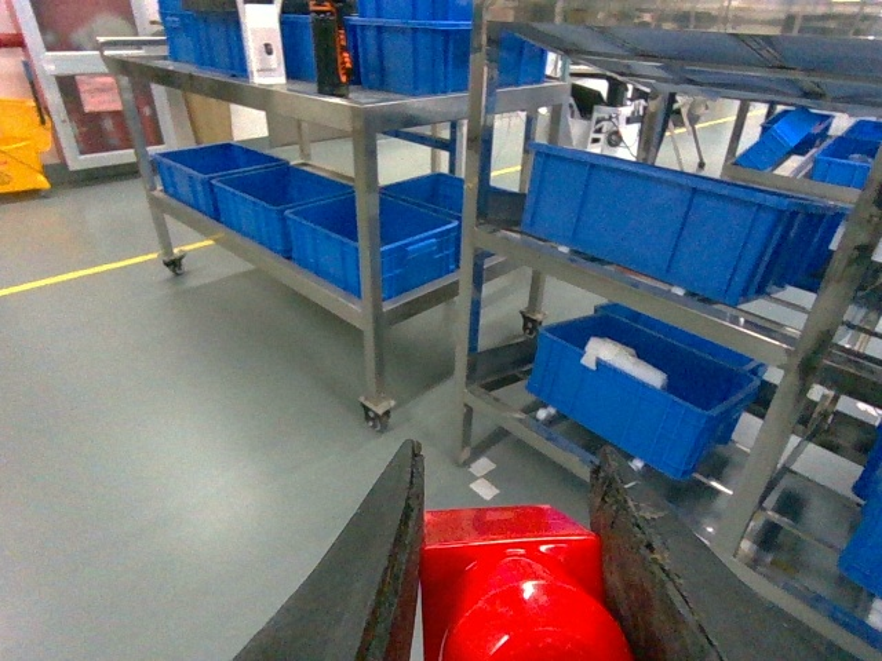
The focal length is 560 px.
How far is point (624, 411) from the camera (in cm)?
117.9
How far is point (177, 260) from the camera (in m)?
2.508
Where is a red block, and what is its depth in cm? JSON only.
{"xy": [513, 584], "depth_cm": 8.4}
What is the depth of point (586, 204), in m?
1.017
